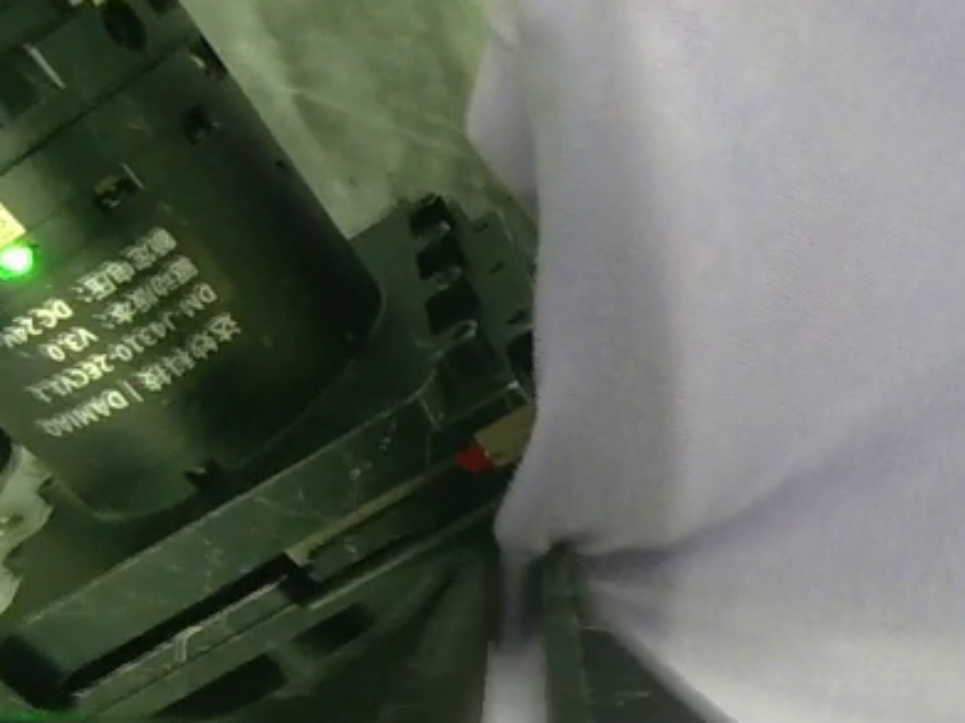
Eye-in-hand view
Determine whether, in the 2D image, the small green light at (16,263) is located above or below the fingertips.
above
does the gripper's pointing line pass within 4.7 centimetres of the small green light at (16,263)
nope
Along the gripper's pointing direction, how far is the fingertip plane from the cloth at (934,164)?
7 centimetres
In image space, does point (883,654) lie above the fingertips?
nope
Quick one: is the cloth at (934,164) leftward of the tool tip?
nope
